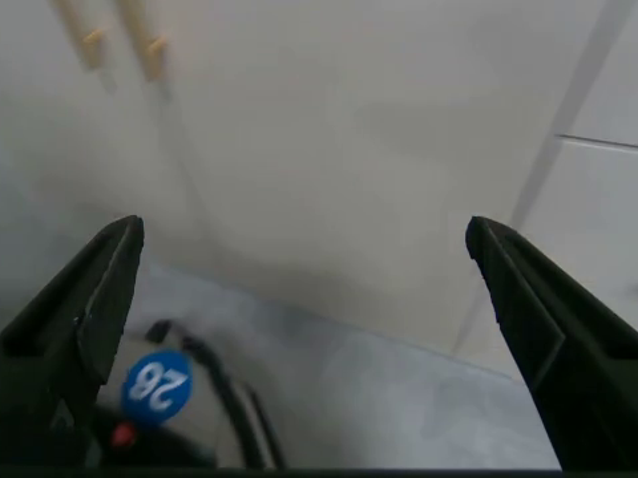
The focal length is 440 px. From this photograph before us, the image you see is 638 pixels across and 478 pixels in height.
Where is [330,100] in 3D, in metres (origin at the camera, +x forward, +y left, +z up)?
(0.398, -0.010, 0.126)

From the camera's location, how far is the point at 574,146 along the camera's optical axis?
36.1cm

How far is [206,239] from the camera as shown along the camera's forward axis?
2.486 ft

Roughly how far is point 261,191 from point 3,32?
1.140ft

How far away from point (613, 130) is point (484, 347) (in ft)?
1.48

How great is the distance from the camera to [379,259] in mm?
608

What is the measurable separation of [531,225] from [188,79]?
37.1 centimetres

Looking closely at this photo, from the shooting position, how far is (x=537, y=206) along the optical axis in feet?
1.40

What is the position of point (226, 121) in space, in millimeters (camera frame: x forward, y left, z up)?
(470, 101, 129)

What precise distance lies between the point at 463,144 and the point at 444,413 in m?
0.52

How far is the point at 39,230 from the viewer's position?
88.1 centimetres

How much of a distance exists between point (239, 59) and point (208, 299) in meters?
0.60

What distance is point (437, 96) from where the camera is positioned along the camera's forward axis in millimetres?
360

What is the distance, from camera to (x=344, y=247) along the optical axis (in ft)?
2.02

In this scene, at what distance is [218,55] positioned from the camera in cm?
39.2

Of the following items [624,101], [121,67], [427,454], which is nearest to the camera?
[624,101]

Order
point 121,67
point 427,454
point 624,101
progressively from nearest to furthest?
point 624,101
point 121,67
point 427,454

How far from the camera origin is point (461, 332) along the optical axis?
700 millimetres

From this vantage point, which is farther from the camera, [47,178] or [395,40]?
[47,178]

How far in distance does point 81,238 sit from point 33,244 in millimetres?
125

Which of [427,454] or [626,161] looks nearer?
[626,161]

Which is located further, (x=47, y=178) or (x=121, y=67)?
(x=47, y=178)

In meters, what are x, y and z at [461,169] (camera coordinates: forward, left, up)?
(0.419, -0.131, 0.065)
